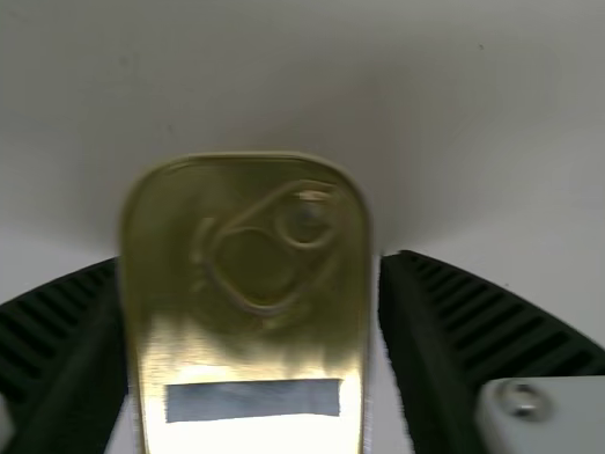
<question>The tin @ column 259, row 364 — depth? [cm]</question>
<answer>11.0 centimeters.</answer>
<question>How far from the camera would you say the point at column 506, row 122 is? [cm]</question>
<answer>14.4 centimeters.</answer>
<question>Would the point at column 288, row 64 be farther from the viewpoint than the point at column 544, row 348?</question>
<answer>Yes.</answer>
